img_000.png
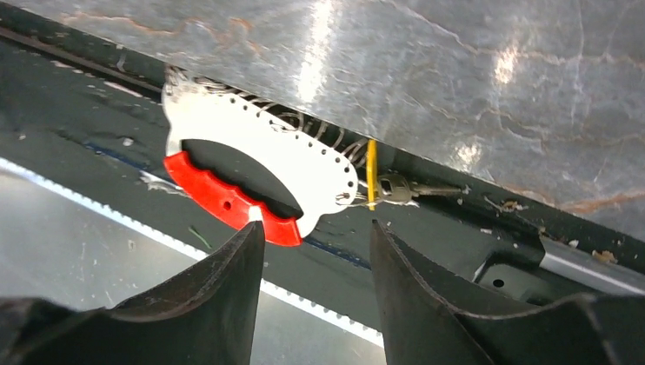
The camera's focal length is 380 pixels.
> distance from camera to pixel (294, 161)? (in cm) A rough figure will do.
~25 cm
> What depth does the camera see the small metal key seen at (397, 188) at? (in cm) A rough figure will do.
~23 cm
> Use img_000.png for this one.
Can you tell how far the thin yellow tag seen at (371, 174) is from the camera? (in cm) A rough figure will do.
~22 cm
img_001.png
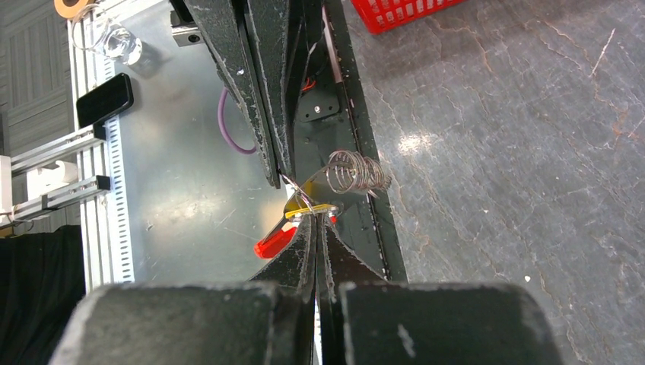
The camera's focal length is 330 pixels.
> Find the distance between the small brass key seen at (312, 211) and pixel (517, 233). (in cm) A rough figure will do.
~39 cm
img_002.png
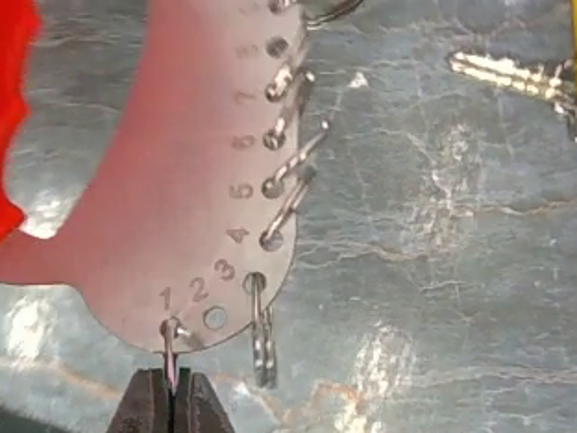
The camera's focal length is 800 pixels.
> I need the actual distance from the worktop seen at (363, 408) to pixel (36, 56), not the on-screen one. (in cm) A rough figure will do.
~14 cm
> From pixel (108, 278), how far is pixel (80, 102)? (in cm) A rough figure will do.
~9 cm
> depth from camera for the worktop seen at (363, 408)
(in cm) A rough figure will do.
~23 cm
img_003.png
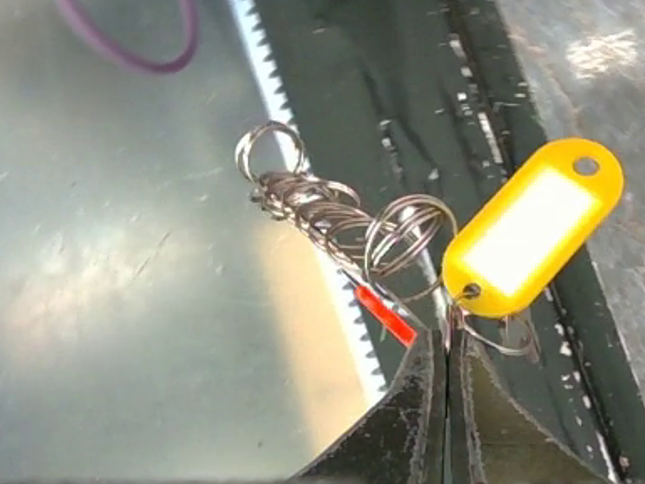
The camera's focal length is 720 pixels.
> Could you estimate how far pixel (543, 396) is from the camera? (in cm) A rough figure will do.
~40 cm
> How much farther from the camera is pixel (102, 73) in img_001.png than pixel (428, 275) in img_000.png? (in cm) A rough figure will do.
61 cm
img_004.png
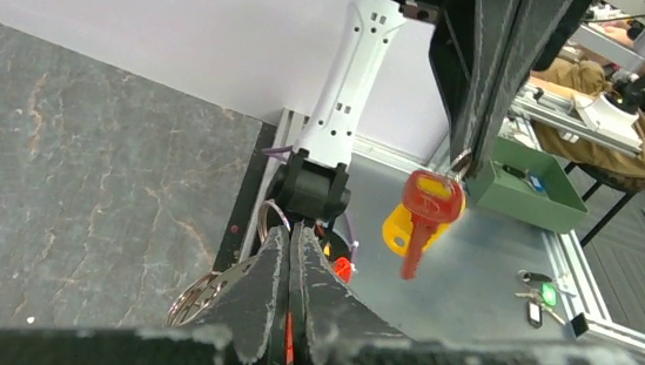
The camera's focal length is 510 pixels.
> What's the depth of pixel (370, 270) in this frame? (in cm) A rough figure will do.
~71 cm
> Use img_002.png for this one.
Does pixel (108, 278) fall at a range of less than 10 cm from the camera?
no
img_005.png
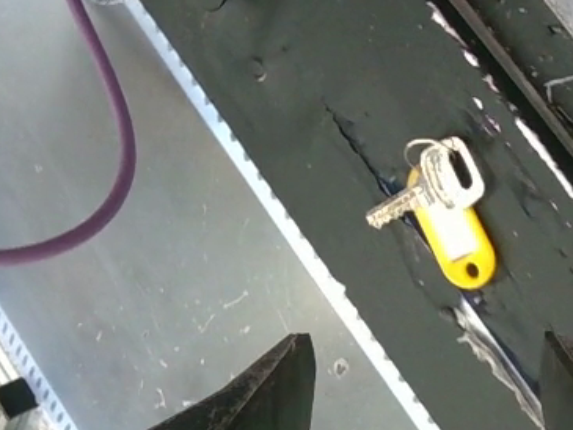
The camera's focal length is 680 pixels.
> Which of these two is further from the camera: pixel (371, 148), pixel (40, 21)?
pixel (40, 21)
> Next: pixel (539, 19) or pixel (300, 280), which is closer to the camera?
pixel (539, 19)
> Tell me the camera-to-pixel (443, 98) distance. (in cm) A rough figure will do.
~23 cm
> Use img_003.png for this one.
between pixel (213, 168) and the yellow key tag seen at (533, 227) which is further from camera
pixel (213, 168)
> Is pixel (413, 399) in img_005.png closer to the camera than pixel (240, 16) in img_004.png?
yes
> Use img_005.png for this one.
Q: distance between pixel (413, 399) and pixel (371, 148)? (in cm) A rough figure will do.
~11 cm
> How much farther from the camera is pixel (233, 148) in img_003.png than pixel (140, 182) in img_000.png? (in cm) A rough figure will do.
18 cm
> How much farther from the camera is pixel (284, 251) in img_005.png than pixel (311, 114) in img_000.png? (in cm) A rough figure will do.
8 cm
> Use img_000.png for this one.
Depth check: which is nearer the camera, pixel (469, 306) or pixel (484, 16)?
pixel (469, 306)
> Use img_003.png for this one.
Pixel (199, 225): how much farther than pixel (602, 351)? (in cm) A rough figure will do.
~11 cm
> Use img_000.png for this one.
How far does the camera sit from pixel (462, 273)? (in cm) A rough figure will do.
~24 cm
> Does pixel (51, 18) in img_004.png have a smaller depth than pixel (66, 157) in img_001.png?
no
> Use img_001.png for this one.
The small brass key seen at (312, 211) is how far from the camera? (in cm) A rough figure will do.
~15 cm
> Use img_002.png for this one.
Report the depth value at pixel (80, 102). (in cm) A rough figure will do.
~22 cm
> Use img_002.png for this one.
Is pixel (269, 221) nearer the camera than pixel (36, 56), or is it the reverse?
pixel (269, 221)
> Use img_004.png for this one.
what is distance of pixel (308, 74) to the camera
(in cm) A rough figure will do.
~86 cm
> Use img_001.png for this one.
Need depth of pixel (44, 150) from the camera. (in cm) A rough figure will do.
~70 cm
